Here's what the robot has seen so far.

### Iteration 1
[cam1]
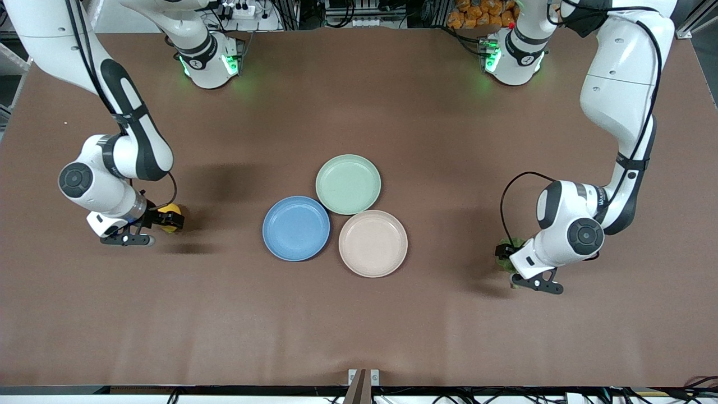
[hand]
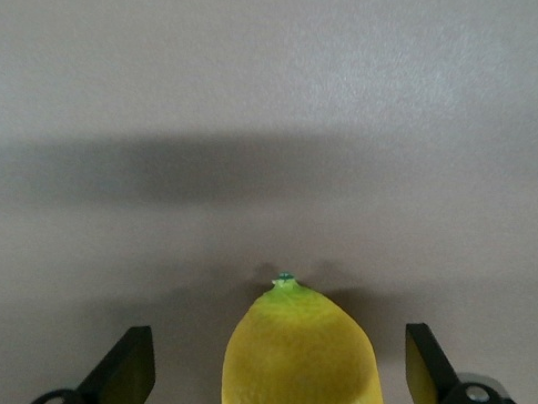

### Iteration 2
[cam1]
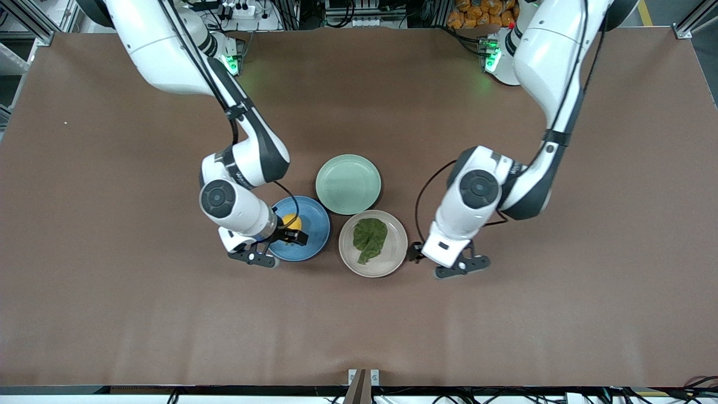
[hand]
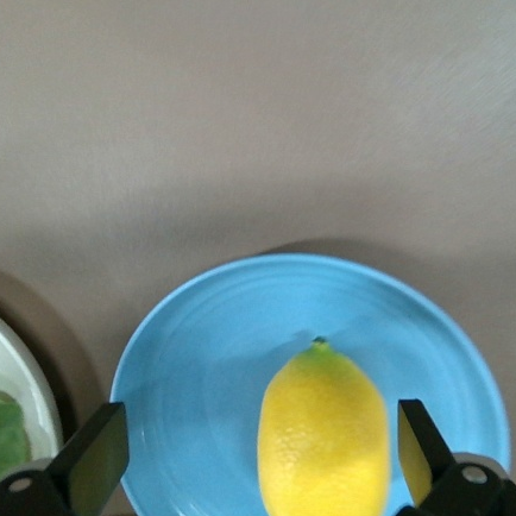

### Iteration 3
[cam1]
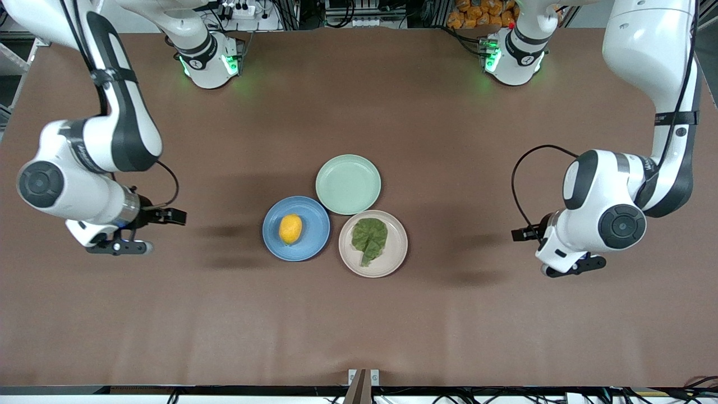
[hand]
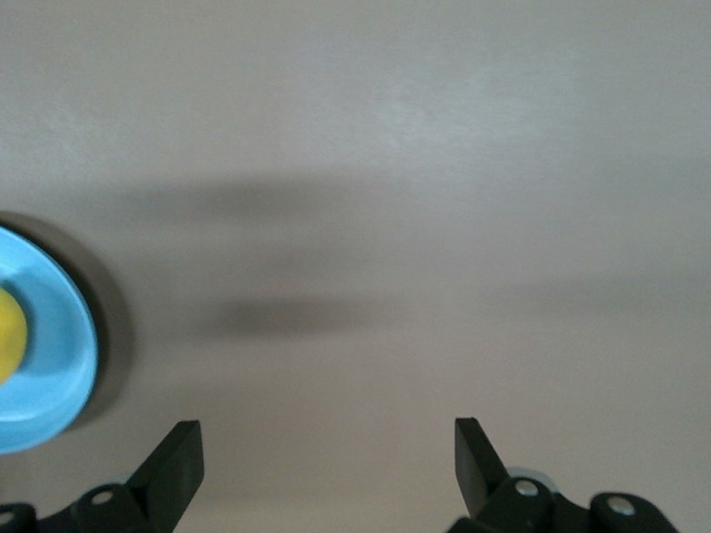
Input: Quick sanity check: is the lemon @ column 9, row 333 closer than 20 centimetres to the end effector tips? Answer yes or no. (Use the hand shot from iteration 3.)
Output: no
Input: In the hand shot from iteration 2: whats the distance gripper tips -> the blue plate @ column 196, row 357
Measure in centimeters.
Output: 9.5 centimetres
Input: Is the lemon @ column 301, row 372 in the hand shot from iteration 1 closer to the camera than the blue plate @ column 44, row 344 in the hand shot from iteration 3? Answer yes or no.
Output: yes
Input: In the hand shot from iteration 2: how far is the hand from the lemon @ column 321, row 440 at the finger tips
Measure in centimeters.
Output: 3.7 centimetres
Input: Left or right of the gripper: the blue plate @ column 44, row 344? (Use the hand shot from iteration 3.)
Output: left
